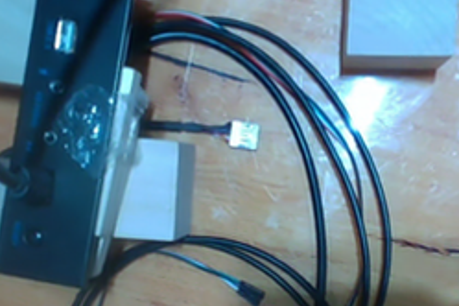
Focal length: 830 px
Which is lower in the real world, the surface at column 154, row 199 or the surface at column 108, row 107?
The surface at column 154, row 199.
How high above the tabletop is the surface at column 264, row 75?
~0.0 cm.
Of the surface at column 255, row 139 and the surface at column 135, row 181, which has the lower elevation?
The surface at column 255, row 139.
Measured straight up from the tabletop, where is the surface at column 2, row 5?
~5.4 cm.
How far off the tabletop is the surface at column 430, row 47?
~5.2 cm.
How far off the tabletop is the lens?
~43.7 cm.
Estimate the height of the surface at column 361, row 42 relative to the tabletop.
~5.2 cm.
